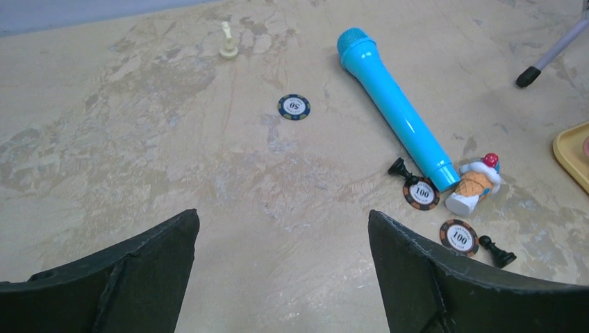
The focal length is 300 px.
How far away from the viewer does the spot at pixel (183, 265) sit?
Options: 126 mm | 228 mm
126 mm
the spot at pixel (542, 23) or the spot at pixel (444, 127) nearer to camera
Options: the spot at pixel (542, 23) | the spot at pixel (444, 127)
the spot at pixel (444, 127)
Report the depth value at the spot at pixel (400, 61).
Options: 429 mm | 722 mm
429 mm
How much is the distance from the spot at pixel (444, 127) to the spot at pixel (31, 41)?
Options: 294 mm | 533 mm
533 mm
